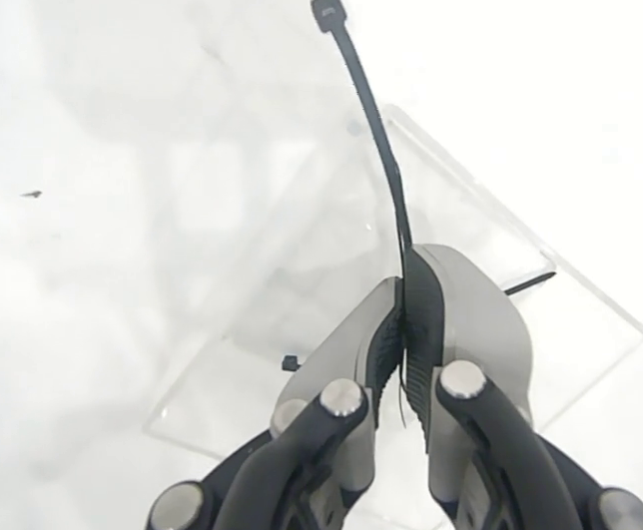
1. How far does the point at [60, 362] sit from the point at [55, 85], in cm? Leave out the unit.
8.5
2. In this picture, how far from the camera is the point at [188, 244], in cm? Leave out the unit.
14.1
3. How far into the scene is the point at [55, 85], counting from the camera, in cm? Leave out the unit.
12.2
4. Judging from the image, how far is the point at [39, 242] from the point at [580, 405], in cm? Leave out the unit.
20.5
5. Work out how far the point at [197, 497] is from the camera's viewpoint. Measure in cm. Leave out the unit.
7.7
